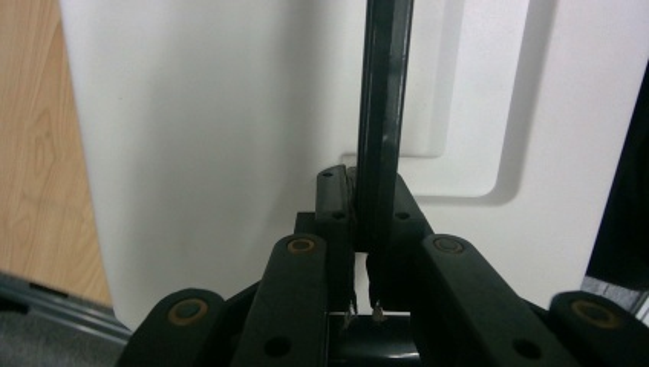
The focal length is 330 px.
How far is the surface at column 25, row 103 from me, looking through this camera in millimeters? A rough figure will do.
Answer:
approximately 280 mm
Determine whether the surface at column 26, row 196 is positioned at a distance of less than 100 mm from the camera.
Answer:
no
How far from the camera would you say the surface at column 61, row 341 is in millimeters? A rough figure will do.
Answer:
approximately 1004 mm
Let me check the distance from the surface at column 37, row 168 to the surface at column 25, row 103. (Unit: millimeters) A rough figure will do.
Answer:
approximately 57 mm
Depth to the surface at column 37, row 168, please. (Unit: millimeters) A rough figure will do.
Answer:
approximately 293 mm
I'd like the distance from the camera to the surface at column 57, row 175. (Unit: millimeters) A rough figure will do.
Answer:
approximately 293 mm
